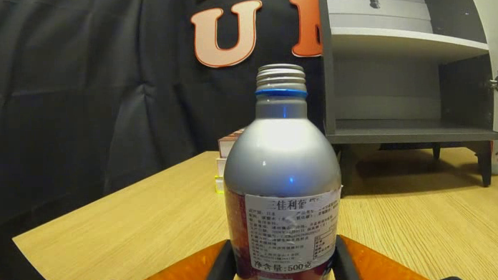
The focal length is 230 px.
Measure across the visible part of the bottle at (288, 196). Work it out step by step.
Physical size: about 5.4 cm
Opposite edges: (225, 196), (339, 196)
Size in pixels = 339 - 225 = 114 px
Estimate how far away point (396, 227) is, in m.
0.282
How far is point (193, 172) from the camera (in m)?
0.600
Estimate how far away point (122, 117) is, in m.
0.765
